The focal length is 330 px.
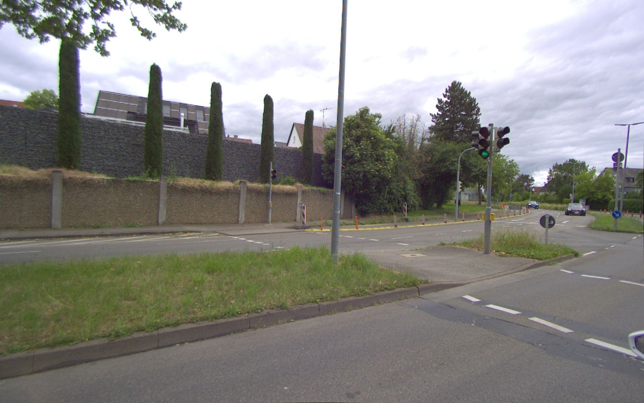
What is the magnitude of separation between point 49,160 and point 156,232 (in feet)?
22.9

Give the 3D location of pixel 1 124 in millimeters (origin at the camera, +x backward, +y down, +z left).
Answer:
(-14849, -3433, 14520)

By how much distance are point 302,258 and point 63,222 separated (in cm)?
1253

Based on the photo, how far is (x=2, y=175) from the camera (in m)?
12.7

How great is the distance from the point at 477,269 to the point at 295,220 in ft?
45.8

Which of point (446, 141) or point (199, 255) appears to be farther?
point (446, 141)

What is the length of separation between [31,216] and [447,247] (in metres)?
15.9

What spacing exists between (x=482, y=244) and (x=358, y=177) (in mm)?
14829

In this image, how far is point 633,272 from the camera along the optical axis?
24.1 ft

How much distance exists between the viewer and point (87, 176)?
1429 centimetres

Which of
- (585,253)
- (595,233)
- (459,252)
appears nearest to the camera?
(459,252)

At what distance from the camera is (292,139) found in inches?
2088

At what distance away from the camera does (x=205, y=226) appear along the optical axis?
1634 centimetres

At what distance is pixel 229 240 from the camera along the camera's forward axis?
1163 centimetres

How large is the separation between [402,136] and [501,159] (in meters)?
47.1

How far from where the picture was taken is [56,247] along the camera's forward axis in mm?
9740

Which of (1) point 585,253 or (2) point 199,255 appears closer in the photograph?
(2) point 199,255

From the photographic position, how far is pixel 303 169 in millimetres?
23742

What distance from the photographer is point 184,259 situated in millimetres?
6915

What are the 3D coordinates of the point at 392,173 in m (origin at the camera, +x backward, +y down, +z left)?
(-26.13, -2.30, -5.37)

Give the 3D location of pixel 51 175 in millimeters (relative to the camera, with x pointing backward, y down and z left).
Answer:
(-13550, -1118, 11196)

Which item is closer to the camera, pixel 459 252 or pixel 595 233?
pixel 459 252

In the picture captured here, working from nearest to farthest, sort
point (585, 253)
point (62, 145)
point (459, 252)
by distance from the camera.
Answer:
point (459, 252) → point (585, 253) → point (62, 145)
